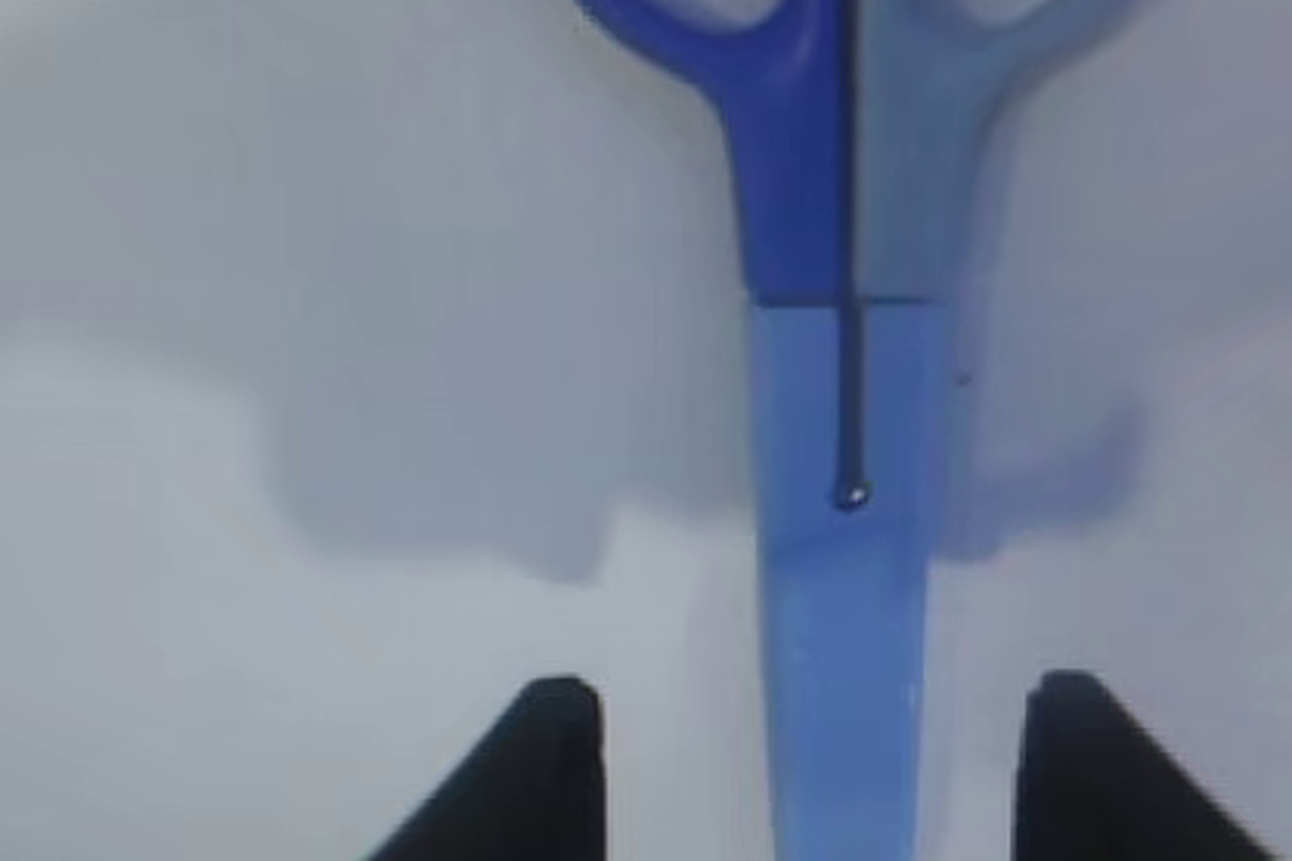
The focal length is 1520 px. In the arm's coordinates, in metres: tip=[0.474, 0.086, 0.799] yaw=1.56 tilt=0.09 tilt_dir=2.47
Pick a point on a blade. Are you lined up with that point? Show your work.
Blade: pixel (841, 571)
Where the gripper would land: (794, 622)
Error right in the picture ≈ 0.004 m
Error up in the picture ≈ 0.005 m
Picture right, in the arm's axes = (cos(yaw), sin(yaw)) = (cos(1.56), sin(1.56)) = (0.011, 1.000)
Picture up, in the arm's axes = (-sin(yaw), cos(yaw)) = (-1.000, 0.011)
Move = error right × picture right + error up × picture up = 0.004 × (0.011, 1.000) + 0.005 × (-1.000, 0.011) = (-0.005, 0.004) m
Goal = tip + move = (0.474, 0.086) + (-0.005, 0.004) = (0.469, 0.090) m
Length of the move = √((-0.005)² + 0.004²) = 0.006 m
Lined up (within 0.02 m)? 0.006 < 0.02, so yes
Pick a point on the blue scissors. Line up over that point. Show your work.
Blue scissors: pixel (862, 91)
Where the gripper would land: (794, 622)
Error right in the picture ≈ 0.005 m
Error up in the picture ≈ 0.051 m
Picture right, in the arm's axes = (cos(yaw), sin(yaw)) = (cos(1.56), sin(1.56)) = (0.011, 1.000)
Picture up, in the arm's axes = (-sin(yaw), cos(yaw)) = (-1.000, 0.011)
Move = error right × picture right + error up × picture up = 0.005 × (0.011, 1.000) + 0.051 × (-1.000, 0.011) = (-0.051, 0.006) m
Goal = tip + move = (0.474, 0.086) + (-0.051, 0.006) = (0.423, 0.092) m
Length of the move = √((-0.051)² + 0.006²) = 0.051 m
Lined up before moving (within 0.02 m)? 0.051 ≥ 0.02, so no
